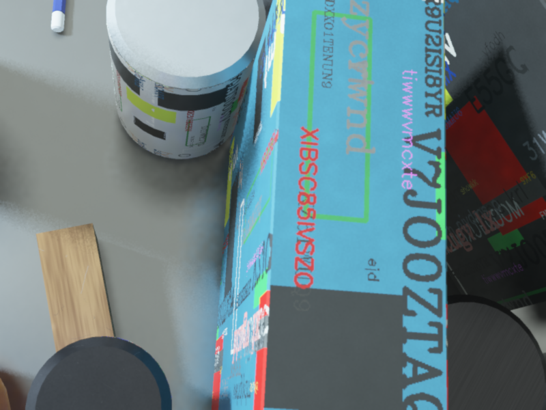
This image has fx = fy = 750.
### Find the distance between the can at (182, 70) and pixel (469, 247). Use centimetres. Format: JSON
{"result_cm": 18.4}

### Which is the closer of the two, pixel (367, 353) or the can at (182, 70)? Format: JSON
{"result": "pixel (367, 353)"}

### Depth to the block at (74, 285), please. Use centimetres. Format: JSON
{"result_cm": 37.9}

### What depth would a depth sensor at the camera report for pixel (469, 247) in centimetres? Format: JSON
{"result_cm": 41.0}

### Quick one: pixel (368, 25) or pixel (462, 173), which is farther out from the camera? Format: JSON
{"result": "pixel (462, 173)"}

